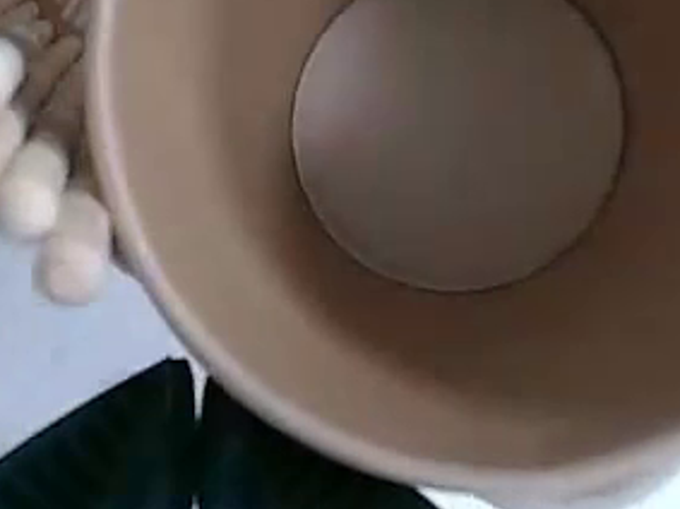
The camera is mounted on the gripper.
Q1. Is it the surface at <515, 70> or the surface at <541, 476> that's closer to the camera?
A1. surface at <541, 476>

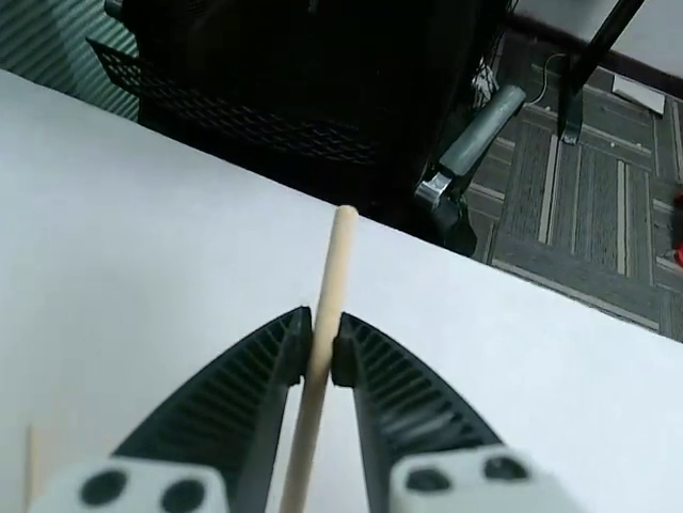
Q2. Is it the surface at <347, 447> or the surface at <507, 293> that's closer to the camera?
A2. surface at <347, 447>

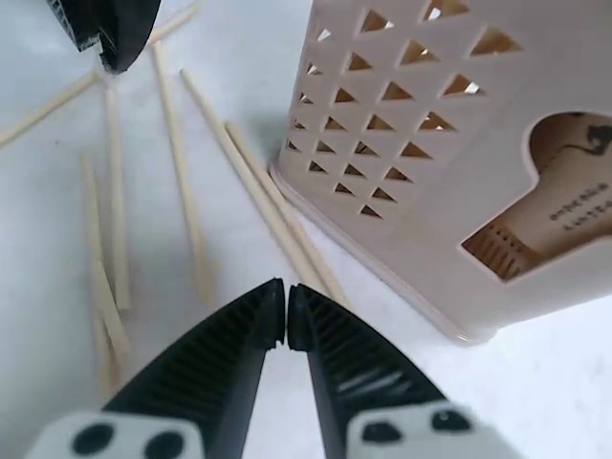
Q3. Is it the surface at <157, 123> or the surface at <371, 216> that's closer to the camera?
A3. surface at <371, 216>

